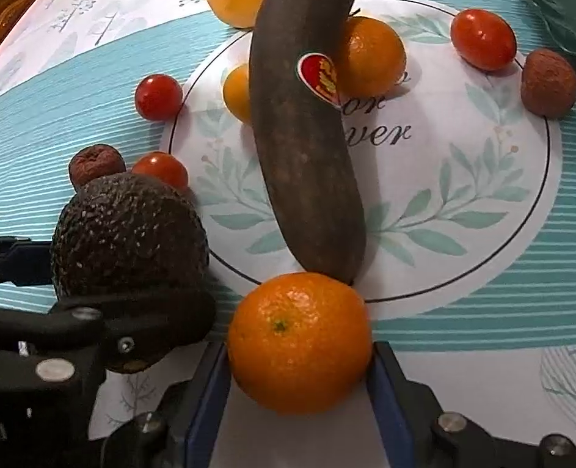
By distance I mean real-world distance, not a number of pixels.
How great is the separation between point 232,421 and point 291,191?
8.8cm

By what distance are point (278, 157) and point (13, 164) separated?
0.250m

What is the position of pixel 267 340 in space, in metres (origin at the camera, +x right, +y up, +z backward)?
(-0.006, -0.029, -0.100)

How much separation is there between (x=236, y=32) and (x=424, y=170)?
0.156m

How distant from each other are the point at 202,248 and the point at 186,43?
0.176 m

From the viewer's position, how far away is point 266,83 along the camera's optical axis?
0.125 m

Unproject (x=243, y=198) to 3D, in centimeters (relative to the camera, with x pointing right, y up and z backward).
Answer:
(-2.0, 1.6, -16.4)

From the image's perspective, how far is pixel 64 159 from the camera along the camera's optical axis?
0.216 meters

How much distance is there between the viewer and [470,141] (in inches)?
5.80

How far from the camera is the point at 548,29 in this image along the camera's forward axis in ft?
0.436

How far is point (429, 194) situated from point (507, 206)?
1.34 inches

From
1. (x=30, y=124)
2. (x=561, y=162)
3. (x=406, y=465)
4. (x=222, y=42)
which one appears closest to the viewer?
(x=406, y=465)

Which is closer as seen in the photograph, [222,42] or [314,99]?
[314,99]

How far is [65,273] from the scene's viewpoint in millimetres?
106

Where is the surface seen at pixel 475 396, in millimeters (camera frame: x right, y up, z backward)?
(65, -56, -109)

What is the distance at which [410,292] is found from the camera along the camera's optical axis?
0.427 ft

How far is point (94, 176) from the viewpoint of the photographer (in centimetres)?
16.6

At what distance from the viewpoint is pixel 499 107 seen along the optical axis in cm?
15.0

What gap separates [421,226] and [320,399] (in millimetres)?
78

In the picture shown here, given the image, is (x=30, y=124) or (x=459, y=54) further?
(x=30, y=124)

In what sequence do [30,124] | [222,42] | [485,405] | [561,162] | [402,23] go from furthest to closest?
[30,124]
[222,42]
[402,23]
[561,162]
[485,405]

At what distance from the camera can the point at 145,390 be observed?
0.140m

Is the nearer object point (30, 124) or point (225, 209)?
point (225, 209)
